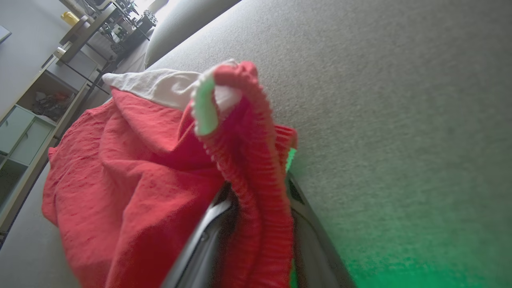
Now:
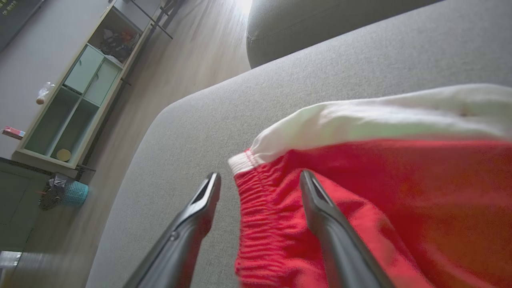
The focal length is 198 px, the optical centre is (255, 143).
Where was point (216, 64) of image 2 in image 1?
hidden
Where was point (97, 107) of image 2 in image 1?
[25, 166]
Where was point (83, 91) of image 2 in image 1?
[9, 151]
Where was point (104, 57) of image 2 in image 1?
[35, 116]
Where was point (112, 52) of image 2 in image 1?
[44, 112]
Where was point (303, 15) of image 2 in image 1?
[179, 38]
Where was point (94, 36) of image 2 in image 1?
[25, 98]
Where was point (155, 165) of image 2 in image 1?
hidden
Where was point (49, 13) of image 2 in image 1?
out of view
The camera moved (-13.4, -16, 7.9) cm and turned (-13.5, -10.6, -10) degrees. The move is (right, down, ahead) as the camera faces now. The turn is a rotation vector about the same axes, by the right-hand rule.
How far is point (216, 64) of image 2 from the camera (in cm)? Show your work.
In image 1: hidden, so can't triangulate
Depth ≈ 114.2 cm
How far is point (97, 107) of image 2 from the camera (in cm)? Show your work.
In image 1: (25, 166)
Lens distortion: too large to triangulate
Depth ≈ 166.6 cm
